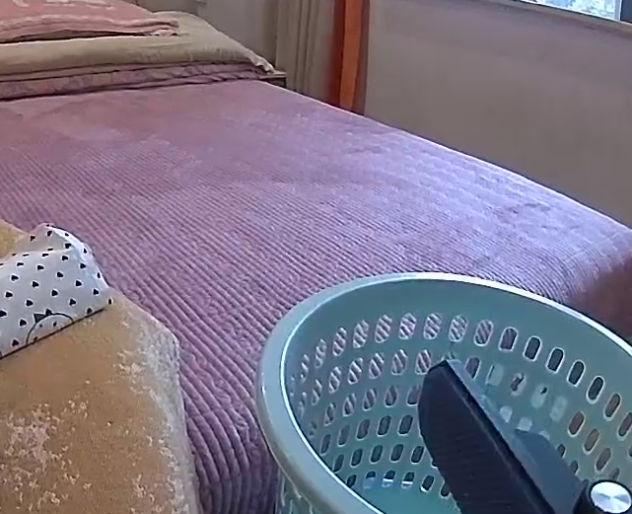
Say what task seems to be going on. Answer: The gripper seems to be putting items into or taking them out of a plastic basket beside the bed.
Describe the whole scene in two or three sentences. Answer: A bed with a ribbed purple cover fills much of the view, with pillows at its far end and a window on the wall to the right. In the foreground, a black gripper reaches over a light green plastic basket with slotted holes. To the left are a fuzzy orange-and-white fabric and a white item patterned with small black hearts or triangles.
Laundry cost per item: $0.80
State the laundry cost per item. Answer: $0.80 per item
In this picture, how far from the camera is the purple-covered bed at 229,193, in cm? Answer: 100.9
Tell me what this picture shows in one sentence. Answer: It shows a bedroom with a purple-covered bed, a pale green basket and a black gripper in the foreground.
